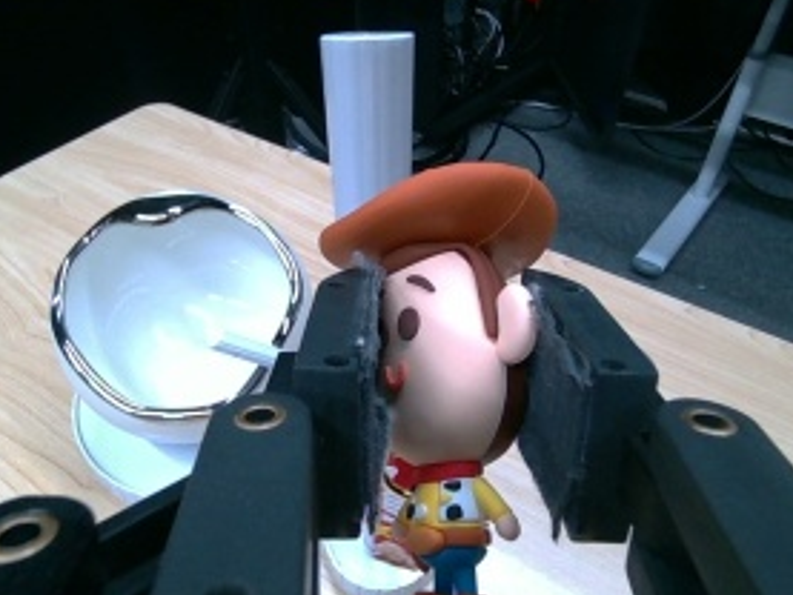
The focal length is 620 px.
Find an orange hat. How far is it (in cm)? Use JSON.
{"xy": [476, 204], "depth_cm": 9.9}
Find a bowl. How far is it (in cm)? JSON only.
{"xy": [181, 293], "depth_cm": 37.6}
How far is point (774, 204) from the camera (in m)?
1.607
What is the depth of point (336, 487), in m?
0.080
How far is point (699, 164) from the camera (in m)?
1.729
